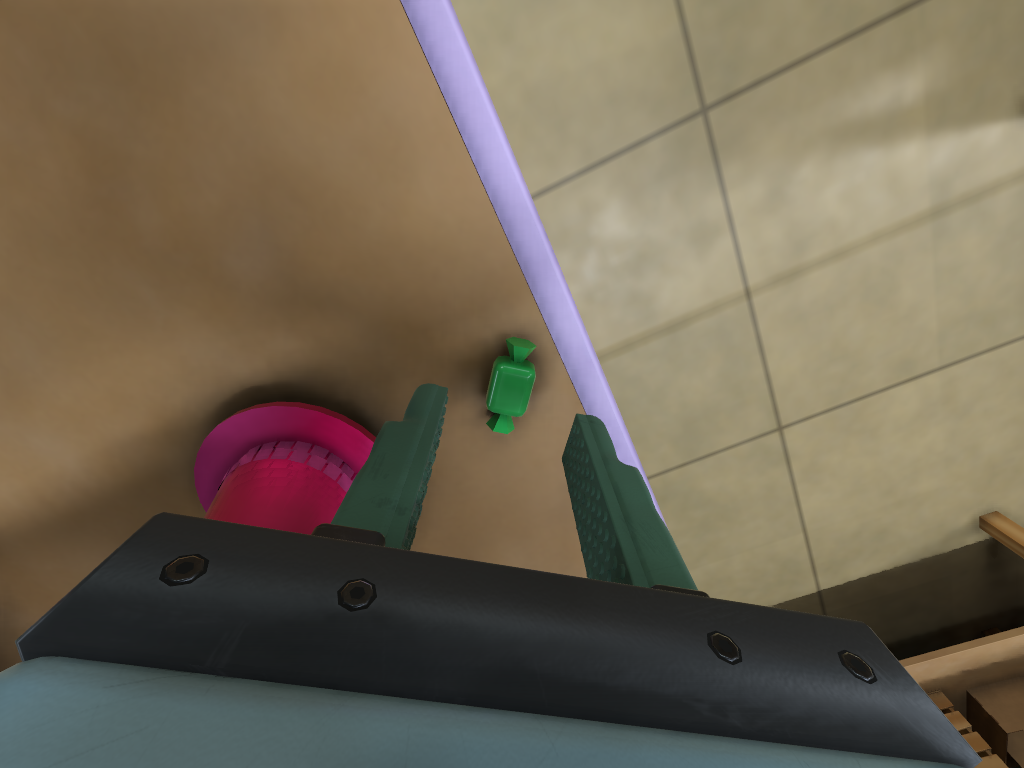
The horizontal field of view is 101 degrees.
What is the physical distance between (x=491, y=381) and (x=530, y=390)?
17 mm

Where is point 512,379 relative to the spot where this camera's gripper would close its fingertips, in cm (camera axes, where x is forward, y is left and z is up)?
(2.1, -0.2, 1.6)

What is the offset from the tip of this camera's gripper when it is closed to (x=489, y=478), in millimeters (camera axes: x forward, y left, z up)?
(57, 9, -32)

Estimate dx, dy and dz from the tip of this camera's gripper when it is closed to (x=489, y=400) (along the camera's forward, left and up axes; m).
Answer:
(0.026, 0.008, 0.007)

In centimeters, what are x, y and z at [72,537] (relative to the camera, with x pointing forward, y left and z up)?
(22.0, 22.8, -7.9)

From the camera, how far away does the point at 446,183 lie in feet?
0.511

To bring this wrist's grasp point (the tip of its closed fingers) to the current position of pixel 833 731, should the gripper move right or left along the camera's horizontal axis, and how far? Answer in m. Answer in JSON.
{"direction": "right", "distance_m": 0.041}

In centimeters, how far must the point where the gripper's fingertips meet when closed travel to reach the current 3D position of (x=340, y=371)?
8.3

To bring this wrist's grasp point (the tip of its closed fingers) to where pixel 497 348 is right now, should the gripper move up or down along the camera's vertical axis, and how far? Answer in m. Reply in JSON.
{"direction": "up", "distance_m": 0.030}

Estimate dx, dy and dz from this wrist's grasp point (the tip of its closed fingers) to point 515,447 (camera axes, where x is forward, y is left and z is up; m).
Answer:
(0.050, -0.003, -0.016)

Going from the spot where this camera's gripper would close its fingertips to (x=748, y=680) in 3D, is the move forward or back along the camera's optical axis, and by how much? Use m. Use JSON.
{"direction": "back", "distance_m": 0.097}

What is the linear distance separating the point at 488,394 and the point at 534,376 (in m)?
0.021

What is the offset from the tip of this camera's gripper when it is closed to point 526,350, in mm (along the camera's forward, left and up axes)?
(18, -7, 28)

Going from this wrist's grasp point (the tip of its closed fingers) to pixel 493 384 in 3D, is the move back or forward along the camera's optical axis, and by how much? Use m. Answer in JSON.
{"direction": "forward", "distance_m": 0.023}

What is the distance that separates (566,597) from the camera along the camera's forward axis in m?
0.061

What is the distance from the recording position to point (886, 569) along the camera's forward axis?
1.362m

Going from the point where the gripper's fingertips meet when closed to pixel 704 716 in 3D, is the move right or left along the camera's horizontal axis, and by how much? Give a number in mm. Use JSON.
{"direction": "right", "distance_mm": 24}

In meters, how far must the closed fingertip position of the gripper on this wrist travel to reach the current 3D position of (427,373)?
0.053

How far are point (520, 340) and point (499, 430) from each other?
1.58 inches

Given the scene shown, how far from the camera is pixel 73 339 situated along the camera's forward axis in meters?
0.177
